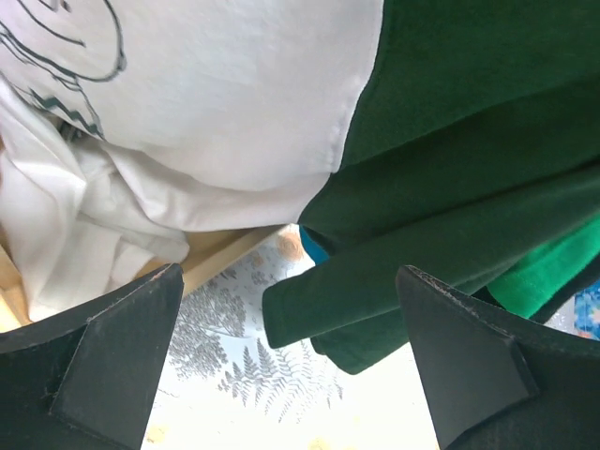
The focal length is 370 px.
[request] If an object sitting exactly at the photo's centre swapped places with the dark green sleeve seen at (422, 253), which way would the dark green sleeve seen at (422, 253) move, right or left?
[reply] left
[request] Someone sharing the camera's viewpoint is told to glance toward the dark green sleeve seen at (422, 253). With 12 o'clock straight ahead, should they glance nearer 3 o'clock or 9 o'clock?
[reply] 3 o'clock
